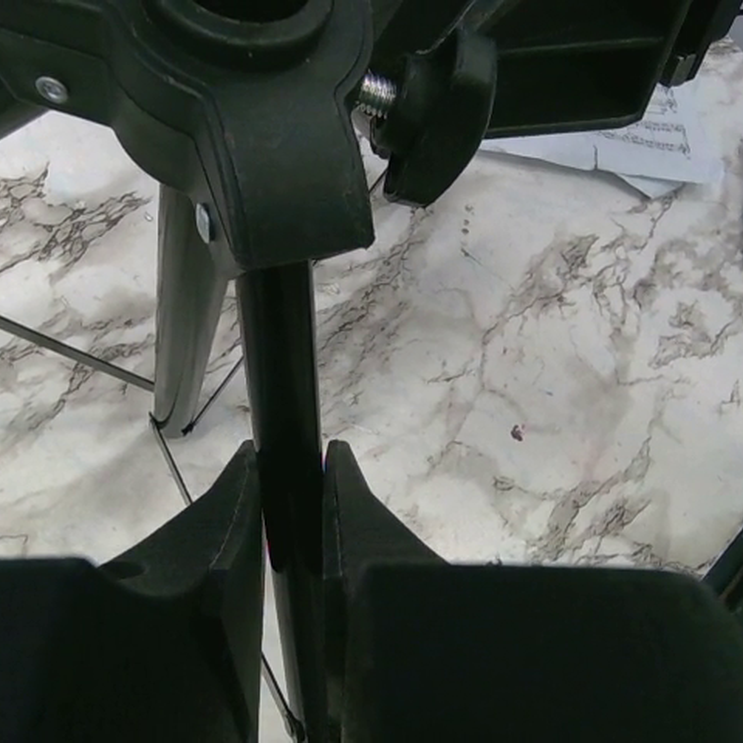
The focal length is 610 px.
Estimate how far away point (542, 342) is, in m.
0.390
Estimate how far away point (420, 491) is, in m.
0.337
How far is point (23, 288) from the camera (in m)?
0.314
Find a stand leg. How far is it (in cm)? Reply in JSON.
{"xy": [191, 282], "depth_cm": 15.8}
